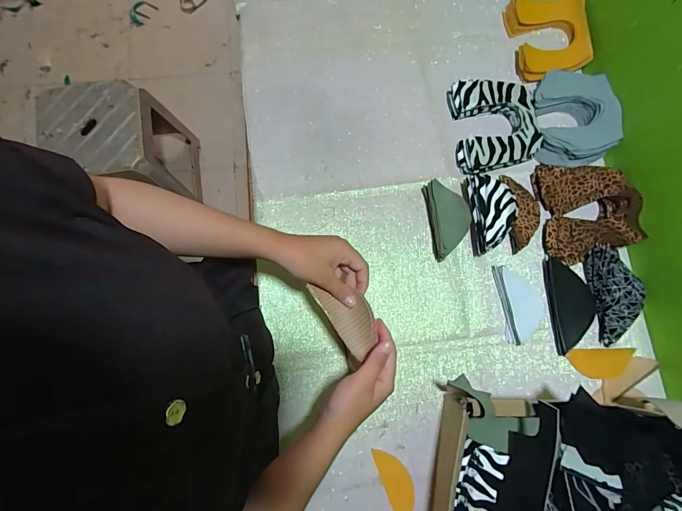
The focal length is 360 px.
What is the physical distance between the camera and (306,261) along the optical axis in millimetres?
417

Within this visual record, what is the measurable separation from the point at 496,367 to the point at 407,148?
0.377 meters

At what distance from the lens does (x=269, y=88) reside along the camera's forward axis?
2.049ft

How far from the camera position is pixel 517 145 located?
0.577m

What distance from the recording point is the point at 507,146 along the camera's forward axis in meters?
0.573

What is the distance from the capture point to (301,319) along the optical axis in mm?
552

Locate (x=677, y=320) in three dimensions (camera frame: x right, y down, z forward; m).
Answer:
(0.488, 0.095, 0.522)

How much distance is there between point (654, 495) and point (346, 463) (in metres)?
0.370

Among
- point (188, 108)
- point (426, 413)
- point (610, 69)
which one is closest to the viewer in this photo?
point (426, 413)

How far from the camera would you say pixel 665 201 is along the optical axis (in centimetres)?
53.3

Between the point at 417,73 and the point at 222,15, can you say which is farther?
the point at 222,15

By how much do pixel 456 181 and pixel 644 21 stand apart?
0.330 m

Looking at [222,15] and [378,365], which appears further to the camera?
[222,15]

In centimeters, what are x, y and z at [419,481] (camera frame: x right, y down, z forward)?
(11.1, 32.0, 50.8)

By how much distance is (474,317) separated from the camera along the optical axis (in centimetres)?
55.7

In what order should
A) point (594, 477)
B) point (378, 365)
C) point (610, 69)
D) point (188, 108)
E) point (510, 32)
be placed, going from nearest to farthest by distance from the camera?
point (378, 365), point (594, 477), point (610, 69), point (510, 32), point (188, 108)

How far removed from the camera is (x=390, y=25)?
65.5 centimetres

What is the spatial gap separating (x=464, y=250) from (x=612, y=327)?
23.9 centimetres

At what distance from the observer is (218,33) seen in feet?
4.858

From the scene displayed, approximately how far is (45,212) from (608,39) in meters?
0.784

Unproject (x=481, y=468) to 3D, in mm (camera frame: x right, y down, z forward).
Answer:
(171, 260, 438)

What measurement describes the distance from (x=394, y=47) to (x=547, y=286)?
49.3 cm

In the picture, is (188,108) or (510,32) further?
(188,108)
